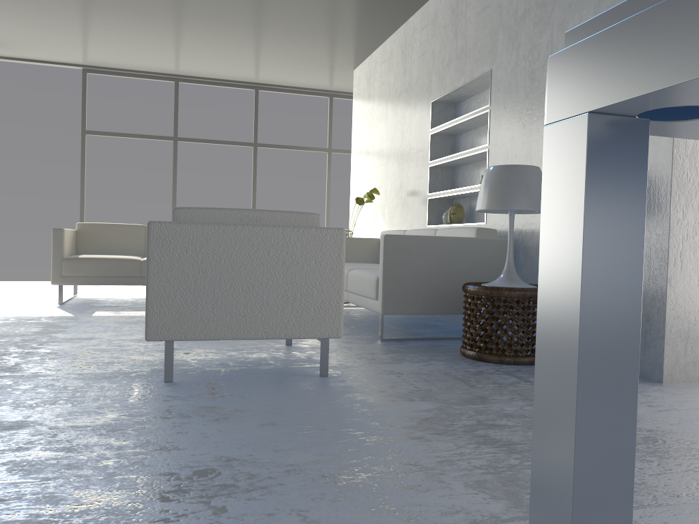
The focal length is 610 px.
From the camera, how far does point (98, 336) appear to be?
3.22 meters

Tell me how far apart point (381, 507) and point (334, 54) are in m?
5.71

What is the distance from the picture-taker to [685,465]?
152 centimetres

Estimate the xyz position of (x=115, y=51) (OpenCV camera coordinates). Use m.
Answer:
(-2.48, -2.23, 6.40)

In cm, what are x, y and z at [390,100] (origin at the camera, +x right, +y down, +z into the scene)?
(39, -151, 565)

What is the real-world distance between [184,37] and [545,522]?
595 cm

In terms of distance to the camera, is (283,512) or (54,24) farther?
(54,24)

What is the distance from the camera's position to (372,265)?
15.1 ft

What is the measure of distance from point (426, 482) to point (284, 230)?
1217 mm

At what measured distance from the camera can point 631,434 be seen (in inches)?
33.7

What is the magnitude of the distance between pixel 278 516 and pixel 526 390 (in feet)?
4.48

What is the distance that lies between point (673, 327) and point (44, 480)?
2.31 m

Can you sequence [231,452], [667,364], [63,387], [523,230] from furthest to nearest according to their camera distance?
[523,230] → [667,364] → [63,387] → [231,452]

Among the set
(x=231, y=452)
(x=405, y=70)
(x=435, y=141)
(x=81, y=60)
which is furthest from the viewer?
(x=81, y=60)

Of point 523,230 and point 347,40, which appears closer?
point 523,230

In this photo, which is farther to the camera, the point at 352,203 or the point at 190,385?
the point at 352,203

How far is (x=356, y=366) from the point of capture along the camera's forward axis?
2.64 metres

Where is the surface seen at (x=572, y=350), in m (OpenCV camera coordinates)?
(0.31, 0.12, 0.84)

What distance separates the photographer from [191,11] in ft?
17.2

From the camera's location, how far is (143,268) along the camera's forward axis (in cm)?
483

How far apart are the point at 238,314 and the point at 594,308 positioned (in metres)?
1.64

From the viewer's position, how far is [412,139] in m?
5.11

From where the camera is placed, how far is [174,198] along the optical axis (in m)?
7.33
